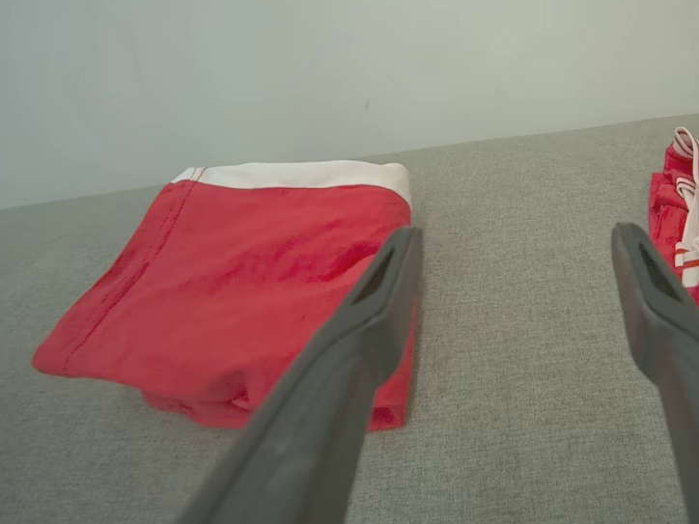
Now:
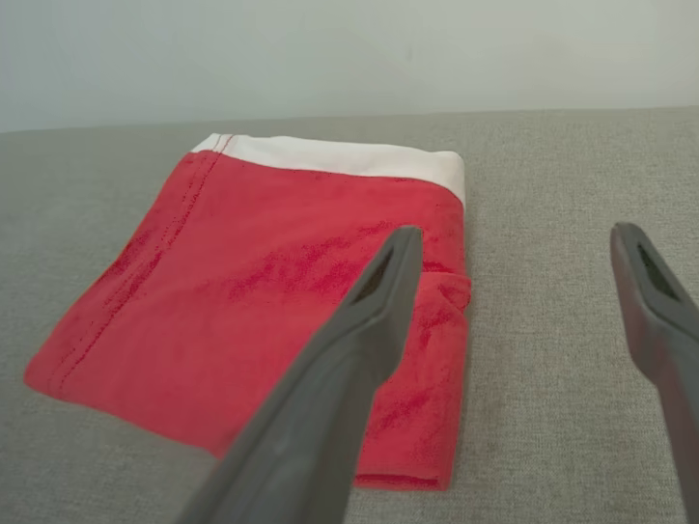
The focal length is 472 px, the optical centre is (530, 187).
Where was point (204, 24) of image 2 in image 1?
[174, 97]
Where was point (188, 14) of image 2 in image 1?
[159, 89]
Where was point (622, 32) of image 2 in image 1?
[555, 68]
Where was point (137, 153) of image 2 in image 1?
[116, 210]
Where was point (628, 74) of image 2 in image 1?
[566, 105]
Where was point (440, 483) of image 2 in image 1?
[398, 423]
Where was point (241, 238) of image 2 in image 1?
[217, 245]
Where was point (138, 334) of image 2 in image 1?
[130, 322]
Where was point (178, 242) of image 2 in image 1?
[161, 254]
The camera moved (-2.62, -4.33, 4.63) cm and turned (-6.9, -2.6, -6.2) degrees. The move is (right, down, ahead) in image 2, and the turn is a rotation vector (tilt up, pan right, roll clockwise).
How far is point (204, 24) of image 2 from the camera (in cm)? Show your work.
Match in image 1: (174, 97)
Lens distortion: small
Corrected for the turn = (174, 97) rotated by (6.9, 2.6, 6.2) degrees = (210, 3)
Shift in y = 3 − 24 = -21 px
Pixels from centre = 3 − 187 = -184 px
Depth = (focal length × move down − pixels from centre × move ahead) / shift = (472 × (-4.33) − (-184) × 4.63) / (-21) = (-2043.76 − (-851.92)) / (-21) = -1191.84 / (-21) = 56.8 cm
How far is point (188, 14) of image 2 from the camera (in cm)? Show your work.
Match in image 1: (159, 89)
Lens distortion: too large to triangulate
Estimated depth ≈ 55.7 cm
